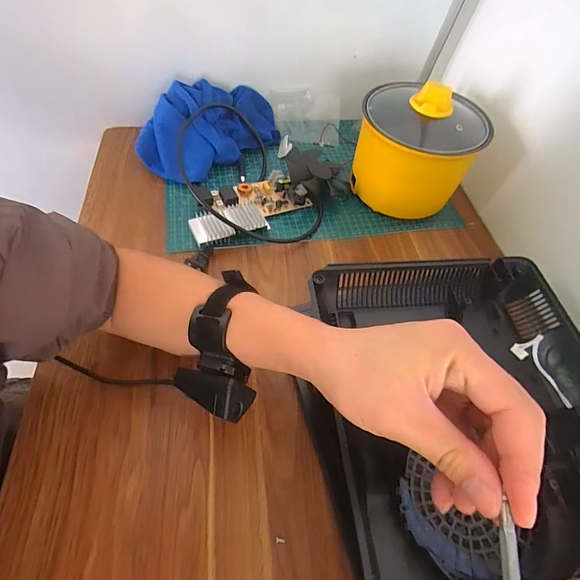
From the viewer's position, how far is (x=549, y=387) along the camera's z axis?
1.135 feet

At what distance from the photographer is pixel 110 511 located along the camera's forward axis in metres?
0.291

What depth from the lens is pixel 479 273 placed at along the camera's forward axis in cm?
40.5

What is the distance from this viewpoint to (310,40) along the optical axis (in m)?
0.520

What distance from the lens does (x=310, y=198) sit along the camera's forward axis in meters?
0.525

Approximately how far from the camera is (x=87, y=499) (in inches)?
11.62

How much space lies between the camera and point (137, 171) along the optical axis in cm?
53.2

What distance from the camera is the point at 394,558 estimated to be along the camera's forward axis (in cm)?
26.4

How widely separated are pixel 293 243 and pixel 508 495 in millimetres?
378

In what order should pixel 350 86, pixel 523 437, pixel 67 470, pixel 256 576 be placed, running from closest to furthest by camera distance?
1. pixel 523 437
2. pixel 256 576
3. pixel 67 470
4. pixel 350 86

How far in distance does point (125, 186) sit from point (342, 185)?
33.3cm

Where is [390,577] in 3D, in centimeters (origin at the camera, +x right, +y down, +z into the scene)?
(7.5, 21.5, 25.7)

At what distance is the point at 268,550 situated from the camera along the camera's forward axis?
0.932 ft

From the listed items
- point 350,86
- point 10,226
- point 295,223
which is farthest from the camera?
point 350,86

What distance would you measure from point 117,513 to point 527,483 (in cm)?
30.6

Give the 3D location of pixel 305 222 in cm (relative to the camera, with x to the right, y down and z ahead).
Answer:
(2.3, -9.9, 50.5)

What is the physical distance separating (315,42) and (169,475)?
1.992 feet

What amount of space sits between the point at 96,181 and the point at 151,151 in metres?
0.094

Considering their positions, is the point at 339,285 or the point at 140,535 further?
the point at 339,285

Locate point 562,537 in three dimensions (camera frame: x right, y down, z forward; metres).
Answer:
(0.233, 0.212, 0.292)

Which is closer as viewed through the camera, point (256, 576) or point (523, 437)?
point (523, 437)

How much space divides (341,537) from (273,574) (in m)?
0.063

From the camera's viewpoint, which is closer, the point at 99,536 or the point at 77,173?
the point at 99,536
